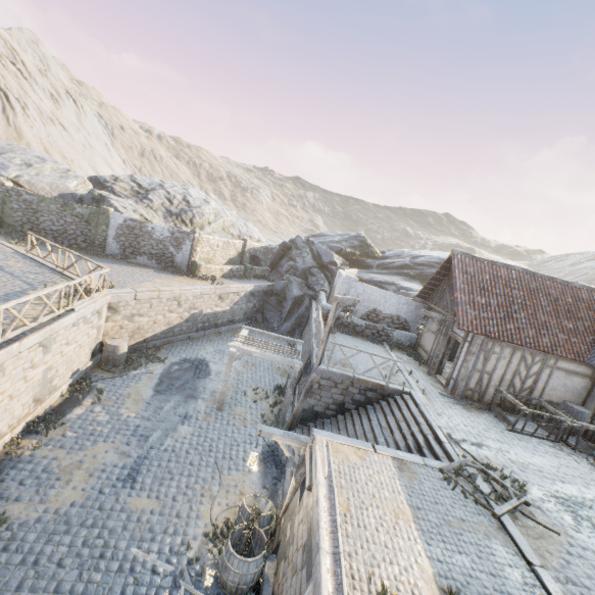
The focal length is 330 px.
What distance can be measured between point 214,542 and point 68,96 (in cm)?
9621

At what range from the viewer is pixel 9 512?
310 inches

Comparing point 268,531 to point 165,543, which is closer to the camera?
point 165,543

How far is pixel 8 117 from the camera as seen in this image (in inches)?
1636

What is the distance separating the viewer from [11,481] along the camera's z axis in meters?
8.65

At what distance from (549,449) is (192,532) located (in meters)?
12.0

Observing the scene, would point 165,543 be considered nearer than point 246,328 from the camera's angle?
Yes

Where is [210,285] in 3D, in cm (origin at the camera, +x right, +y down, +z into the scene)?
(-577, -79, 2174)

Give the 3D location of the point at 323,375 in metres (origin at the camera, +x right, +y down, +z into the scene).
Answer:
(1.05, 3.19, 13.36)

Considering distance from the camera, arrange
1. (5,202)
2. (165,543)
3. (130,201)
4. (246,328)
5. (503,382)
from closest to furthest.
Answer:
(165,543) < (503,382) < (246,328) < (5,202) < (130,201)

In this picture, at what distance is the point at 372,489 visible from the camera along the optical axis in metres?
7.24

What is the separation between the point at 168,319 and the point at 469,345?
15.6 meters

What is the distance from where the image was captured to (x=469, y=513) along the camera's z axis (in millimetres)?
7306

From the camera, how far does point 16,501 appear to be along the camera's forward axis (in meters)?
8.17

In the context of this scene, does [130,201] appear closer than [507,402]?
No

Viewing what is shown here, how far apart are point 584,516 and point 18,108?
65048mm

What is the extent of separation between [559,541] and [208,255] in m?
23.5

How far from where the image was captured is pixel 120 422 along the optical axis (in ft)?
39.1

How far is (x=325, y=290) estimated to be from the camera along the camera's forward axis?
26.1m

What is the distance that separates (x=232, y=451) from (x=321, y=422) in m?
3.91

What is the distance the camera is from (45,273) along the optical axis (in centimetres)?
1570

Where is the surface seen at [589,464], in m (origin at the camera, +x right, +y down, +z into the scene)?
(9.91, 5.69, 11.06)

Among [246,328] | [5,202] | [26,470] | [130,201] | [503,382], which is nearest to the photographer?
[26,470]
